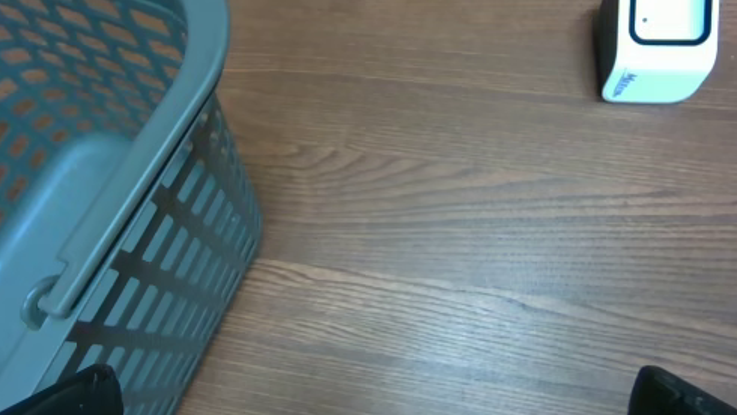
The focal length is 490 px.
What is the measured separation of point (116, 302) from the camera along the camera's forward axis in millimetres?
235

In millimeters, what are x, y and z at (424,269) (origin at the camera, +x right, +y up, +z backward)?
(53, -59, -457)

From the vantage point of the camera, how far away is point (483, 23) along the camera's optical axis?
550 mm

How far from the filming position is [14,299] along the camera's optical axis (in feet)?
1.45

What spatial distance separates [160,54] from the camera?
0.998ft

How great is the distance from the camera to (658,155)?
0.48 m

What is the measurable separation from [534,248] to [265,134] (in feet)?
0.96

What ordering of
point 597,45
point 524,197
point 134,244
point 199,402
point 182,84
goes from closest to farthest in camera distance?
1. point 182,84
2. point 134,244
3. point 199,402
4. point 524,197
5. point 597,45

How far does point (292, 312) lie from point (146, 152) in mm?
282

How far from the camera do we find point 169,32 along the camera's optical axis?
0.900 feet

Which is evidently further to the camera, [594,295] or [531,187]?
[531,187]

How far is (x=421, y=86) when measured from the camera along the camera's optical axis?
526 millimetres

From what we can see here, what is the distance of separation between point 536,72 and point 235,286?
37.7cm

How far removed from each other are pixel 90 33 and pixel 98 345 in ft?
0.68

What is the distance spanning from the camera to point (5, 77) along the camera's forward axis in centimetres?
39.9

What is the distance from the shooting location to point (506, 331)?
435 mm

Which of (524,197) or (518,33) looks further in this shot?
(518,33)

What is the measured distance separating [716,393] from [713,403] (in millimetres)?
433

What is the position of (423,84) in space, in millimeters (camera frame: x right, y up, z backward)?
(59, 131, -526)

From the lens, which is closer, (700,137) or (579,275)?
(579,275)

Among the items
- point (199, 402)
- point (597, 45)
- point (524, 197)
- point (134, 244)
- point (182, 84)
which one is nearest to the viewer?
point (182, 84)

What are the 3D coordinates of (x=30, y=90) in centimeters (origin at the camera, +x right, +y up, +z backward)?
(-29.1, 10.1, -42.0)

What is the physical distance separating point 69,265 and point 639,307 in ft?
1.45
